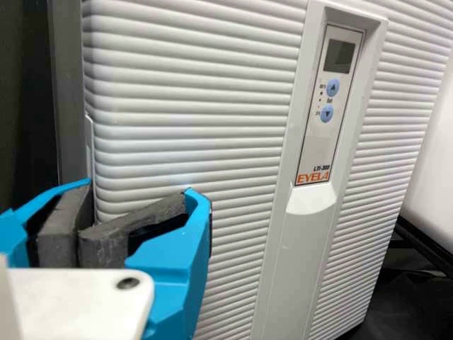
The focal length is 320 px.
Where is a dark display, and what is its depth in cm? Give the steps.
Pixel: (340, 51)
Edge pixels: (336, 71), (342, 41)
Size in the image = √((342 - 336)² + (71 - 41)²) = 31 px
Real size ≈ 2.0 cm
Distance = focal length × real size / size in the image = 320 × 2.0 / 31 = 20.6 cm
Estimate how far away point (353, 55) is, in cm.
23.3
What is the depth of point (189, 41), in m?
0.167
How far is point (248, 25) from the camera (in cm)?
18.1
